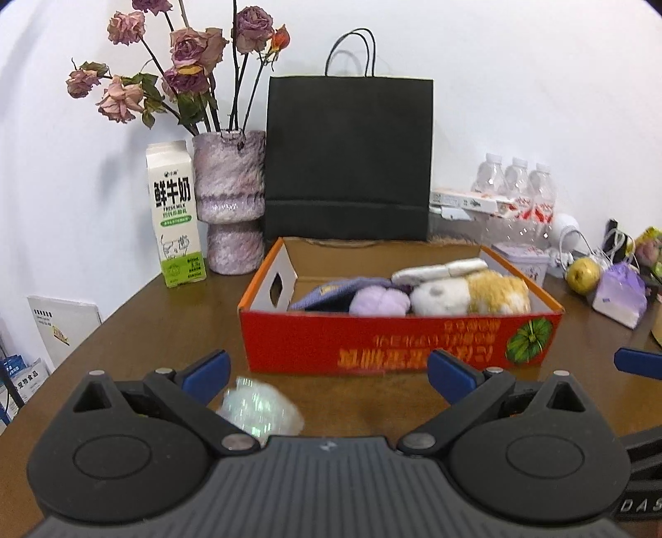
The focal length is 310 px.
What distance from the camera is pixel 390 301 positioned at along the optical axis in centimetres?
30.4

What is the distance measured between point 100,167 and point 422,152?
0.701m

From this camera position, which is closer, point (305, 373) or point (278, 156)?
point (305, 373)

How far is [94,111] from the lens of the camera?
500 mm

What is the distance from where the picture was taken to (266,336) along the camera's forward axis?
0.266 meters

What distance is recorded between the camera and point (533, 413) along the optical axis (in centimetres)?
6.2

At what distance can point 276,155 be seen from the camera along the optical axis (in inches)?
17.34

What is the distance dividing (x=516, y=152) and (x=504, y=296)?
1.381 ft

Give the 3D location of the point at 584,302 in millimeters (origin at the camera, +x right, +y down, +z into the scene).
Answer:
(462, 48, 413)

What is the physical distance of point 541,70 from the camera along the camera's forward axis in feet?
1.401

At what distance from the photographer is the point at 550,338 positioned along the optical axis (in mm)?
265

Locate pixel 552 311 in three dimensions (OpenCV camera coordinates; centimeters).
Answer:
(23.0, 3.7, 25.4)

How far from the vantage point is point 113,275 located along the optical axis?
662 mm

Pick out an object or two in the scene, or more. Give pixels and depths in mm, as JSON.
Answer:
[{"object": "red box", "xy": [397, 344], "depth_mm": 266}, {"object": "bench", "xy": [166, 331], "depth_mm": 349}]

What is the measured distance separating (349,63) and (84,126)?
0.642 meters

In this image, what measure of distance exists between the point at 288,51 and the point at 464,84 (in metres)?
0.338

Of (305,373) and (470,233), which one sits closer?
(305,373)

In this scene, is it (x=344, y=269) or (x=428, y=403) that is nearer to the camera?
(x=428, y=403)
